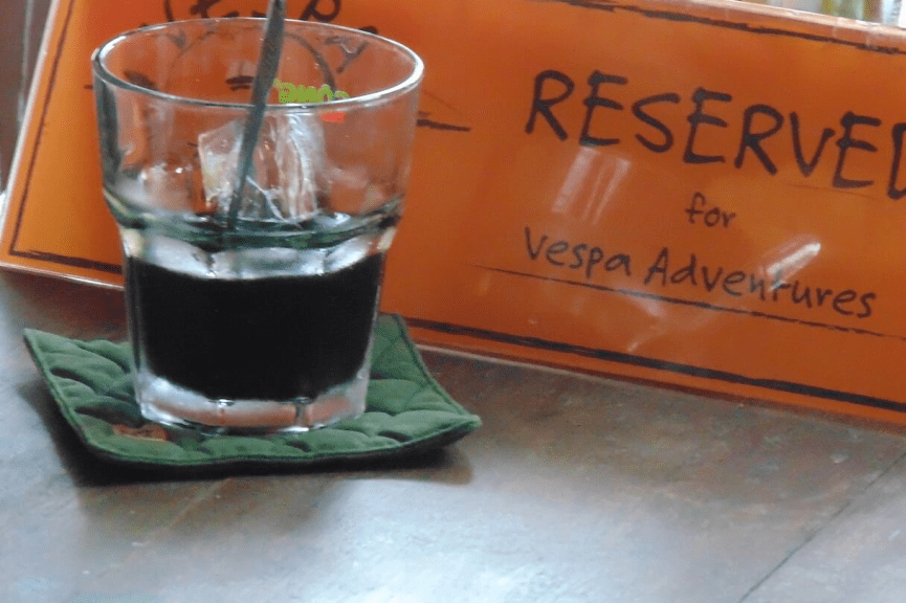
How far is the green quilted coaster seen at <144, 441> away from the ice cube seen at <268, 170>? Round it. Spell it out. Three inches
Find the real distance, not the image one, between the glass of iced coffee seen at <258, 235> and the black coffee seen at <253, 330>. Round it. Spell it out. One inch
How far from the camera would you say the glass of iced coffee seen at <258, 235> is? Round it. Spell it out. Twenty-one inches
In this picture, how far from the camera is the ice cube seen at <268, 170>? Round it. Spell it out. Twenty-one inches
In this picture, how far from the camera is the black coffee seen at <253, 330>? Round it. Spell it out. Twenty-one inches
I'd like the distance from the camera to the green quilted coaster seen at <144, 441>. Round it. Spell it out. Twenty inches
